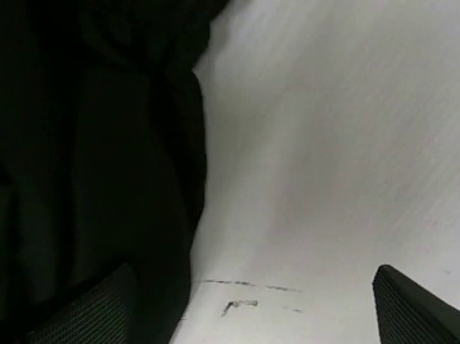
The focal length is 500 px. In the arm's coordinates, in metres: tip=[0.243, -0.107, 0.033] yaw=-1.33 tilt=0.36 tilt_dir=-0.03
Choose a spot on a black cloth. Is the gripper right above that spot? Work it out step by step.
Black cloth: at (39, 40)
Going straight down, the gripper lands at: (248, 230)
Gap right in the image ≈ -0.054 m
Gap up in the image ≈ 0.065 m
Image right, in the arm's axes = (cos(yaw), sin(yaw)) = (cos(-1.33), sin(-1.33)) = (0.238, -0.971)
Image up, in the arm's axes = (-sin(yaw), cos(yaw)) = (0.971, 0.238)
Move = gap right × image right + gap up × image up = -0.054 × (0.238, -0.971) + 0.065 × (0.971, 0.238) = (0.050, 0.068) m
Goal = tip + move = (0.243, -0.107) + (0.050, 0.068) = (0.293, -0.039) m
Length of the move = √(0.050² + 0.068²) = 0.084 m
Lined up (within 0.02 m)? 0.084 ≥ 0.02, so no
